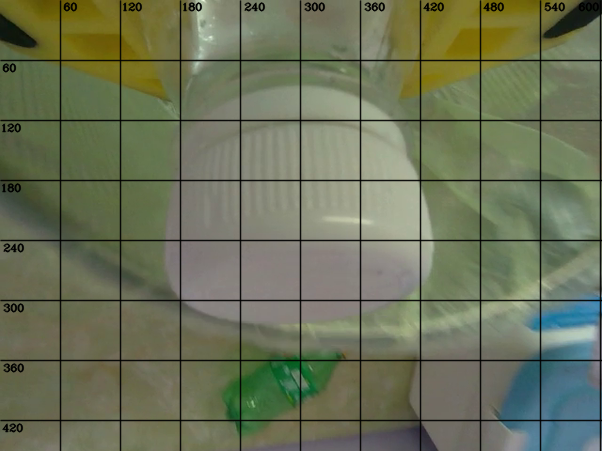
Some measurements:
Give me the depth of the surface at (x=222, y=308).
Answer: Around 7.5 cm.
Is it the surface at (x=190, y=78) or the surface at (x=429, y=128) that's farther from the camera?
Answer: The surface at (x=429, y=128).
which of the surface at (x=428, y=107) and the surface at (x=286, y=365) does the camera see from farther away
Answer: The surface at (x=286, y=365).
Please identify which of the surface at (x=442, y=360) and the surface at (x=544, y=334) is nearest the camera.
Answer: The surface at (x=544, y=334).
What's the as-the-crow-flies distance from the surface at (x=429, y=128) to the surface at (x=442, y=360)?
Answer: Around 34.4 cm.
